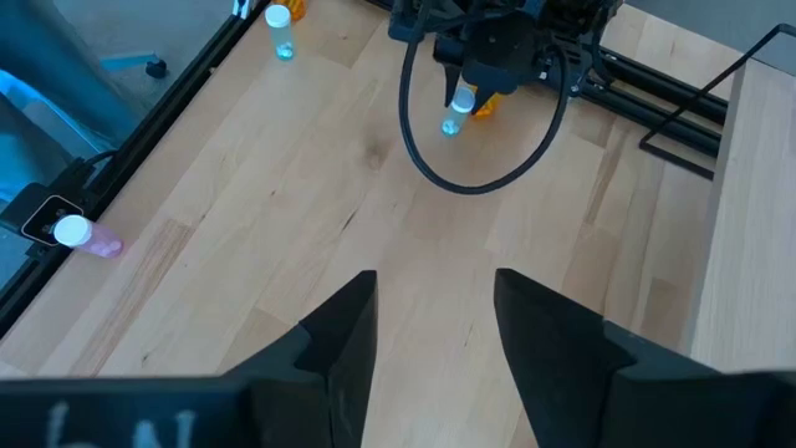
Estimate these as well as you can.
Toward the cap at (463, 103) in the image: is the pink bottle moved up or down?
[A] down
[B] up
-> B
What horizontal direction, left or right, takes the cap at (463, 103) to the pink bottle in this picture?
[A] left
[B] right
-> A
Can you tell me whether moving the gripper 0.1 meters forward would bring its fingertips beyond the pink bottle?
[A] Yes
[B] No
-> B
